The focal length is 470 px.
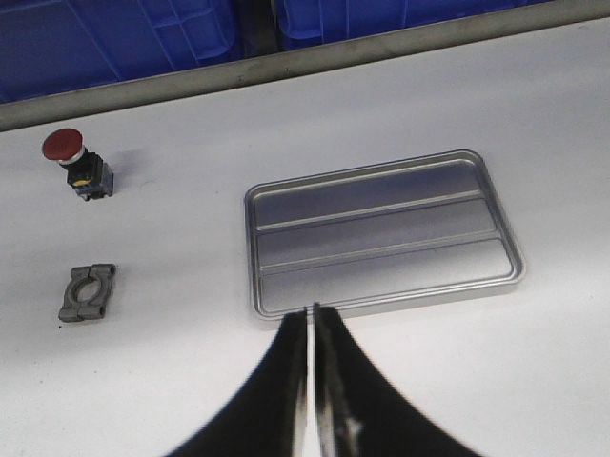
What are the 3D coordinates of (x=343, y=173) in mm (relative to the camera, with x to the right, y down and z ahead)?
(41, -44, 467)

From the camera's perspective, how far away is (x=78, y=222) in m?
0.49

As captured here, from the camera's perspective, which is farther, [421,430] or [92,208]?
[92,208]

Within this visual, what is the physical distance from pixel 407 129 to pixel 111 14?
0.32 meters

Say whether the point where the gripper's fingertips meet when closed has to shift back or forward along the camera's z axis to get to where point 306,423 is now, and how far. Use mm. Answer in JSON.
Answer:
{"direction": "back", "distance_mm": 24}

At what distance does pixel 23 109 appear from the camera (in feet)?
1.83

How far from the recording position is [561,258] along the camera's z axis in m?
0.40

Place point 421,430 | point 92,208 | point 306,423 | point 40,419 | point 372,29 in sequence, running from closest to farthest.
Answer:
1. point 421,430
2. point 306,423
3. point 40,419
4. point 92,208
5. point 372,29

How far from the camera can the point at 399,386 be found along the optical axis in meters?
0.36

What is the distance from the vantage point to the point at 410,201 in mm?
444

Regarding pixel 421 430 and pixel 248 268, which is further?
pixel 248 268

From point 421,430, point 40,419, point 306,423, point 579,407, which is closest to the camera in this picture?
point 421,430

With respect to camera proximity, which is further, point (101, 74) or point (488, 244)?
point (101, 74)

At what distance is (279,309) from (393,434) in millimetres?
345

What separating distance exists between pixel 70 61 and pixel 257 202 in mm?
264

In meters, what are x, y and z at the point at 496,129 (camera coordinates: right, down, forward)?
(0.196, -0.089, 0.479)

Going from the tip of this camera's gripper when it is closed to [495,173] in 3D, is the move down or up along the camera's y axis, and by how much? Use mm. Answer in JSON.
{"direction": "up", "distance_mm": 74}

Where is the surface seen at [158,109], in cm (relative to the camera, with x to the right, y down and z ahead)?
(-17.1, -12.9, 56.1)

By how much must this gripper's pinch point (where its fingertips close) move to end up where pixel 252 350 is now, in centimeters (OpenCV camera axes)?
(-4.5, 7.9, 27.6)

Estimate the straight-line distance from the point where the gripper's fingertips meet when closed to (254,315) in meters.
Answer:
0.30

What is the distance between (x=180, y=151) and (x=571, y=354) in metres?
0.41

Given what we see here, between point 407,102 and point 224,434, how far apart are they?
1.610 feet

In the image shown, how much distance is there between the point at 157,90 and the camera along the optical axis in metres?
0.56

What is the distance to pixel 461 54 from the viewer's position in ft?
1.77

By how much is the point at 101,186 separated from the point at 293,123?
21.1cm

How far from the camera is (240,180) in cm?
48.9

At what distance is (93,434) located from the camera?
14.73 inches
